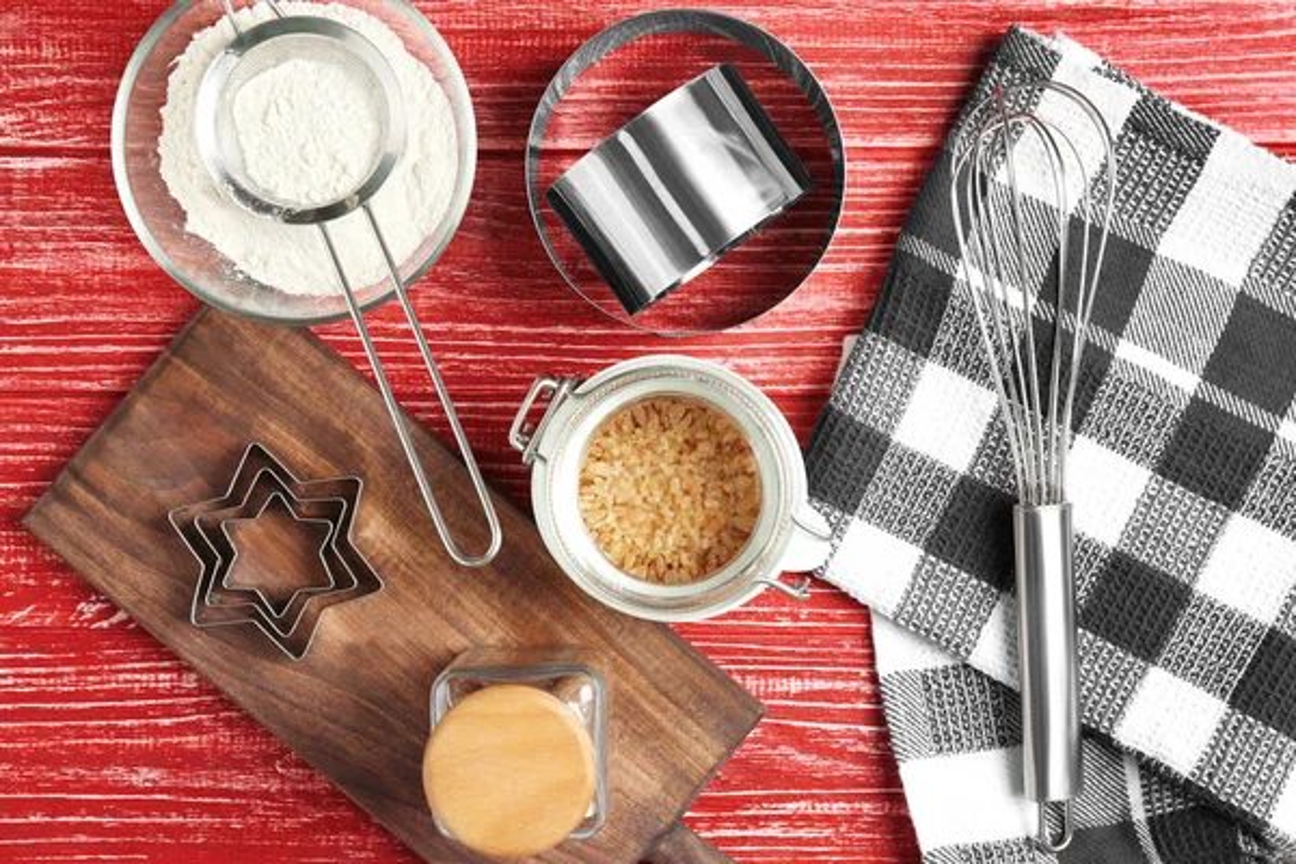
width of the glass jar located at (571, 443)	87 mm
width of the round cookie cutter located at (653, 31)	112 mm
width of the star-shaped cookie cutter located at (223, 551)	68 mm
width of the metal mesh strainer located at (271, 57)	69 mm
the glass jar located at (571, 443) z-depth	637 mm
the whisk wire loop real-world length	264 mm
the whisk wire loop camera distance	661 mm
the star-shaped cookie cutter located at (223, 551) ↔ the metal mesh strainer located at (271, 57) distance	171 mm
